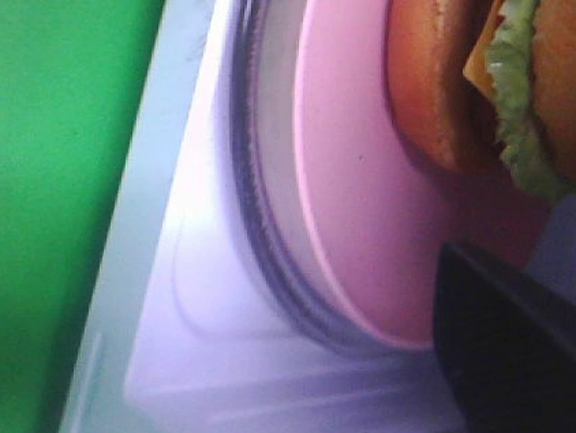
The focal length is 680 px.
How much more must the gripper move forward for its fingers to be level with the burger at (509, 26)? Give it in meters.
0.112 m
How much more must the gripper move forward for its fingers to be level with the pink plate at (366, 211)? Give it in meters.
0.129 m
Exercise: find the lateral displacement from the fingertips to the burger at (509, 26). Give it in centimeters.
right by 10.3 cm
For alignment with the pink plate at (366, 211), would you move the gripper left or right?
right
